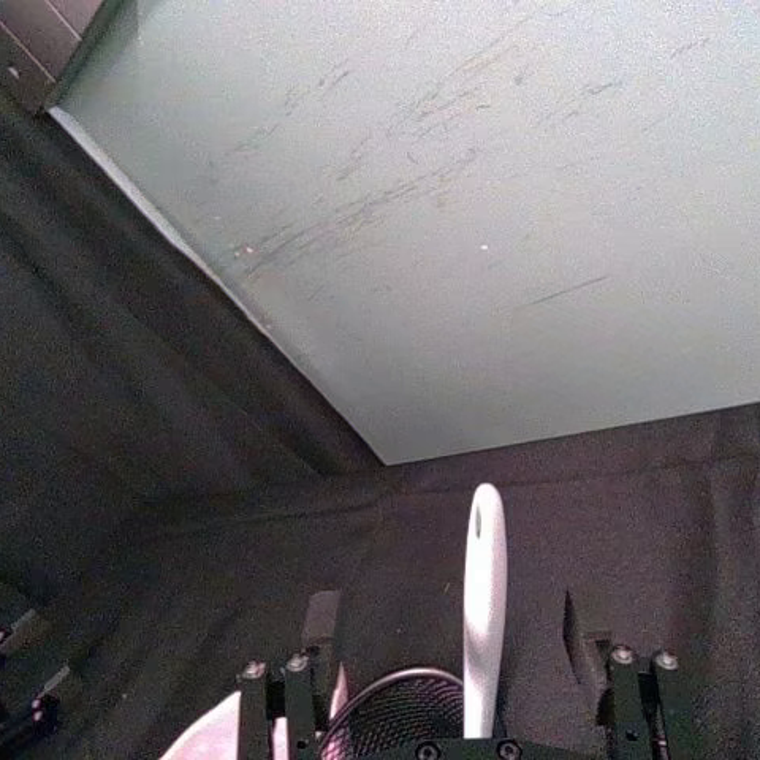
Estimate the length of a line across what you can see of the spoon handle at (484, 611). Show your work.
Real size ≈ 1.2 cm
Opposite edges: (463, 611), (505, 611)
Size in pixels = 505 − 463 = 42 px
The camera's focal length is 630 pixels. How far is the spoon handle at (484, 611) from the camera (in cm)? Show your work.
Depth = focal length × real size / size in pixels = 630 × 1.2 / 42 = 18.0 cm
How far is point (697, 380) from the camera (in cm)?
75.1
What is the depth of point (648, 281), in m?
0.685
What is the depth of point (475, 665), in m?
0.175
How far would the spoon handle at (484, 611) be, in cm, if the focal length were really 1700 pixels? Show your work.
Depth = focal length × real size / size in pixels = 1700 × 1.2 / 42 = 48.6 cm
